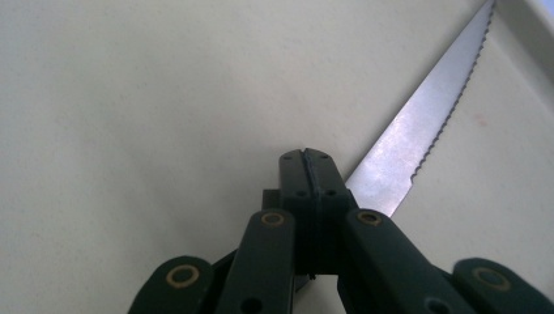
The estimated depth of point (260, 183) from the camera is 114 mm.
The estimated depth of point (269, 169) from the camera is 113 mm.
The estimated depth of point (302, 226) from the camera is 77 mm.
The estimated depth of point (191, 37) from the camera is 117 mm.
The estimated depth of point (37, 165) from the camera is 124 mm.
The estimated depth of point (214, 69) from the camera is 116 mm.
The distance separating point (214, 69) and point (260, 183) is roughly 50 mm.
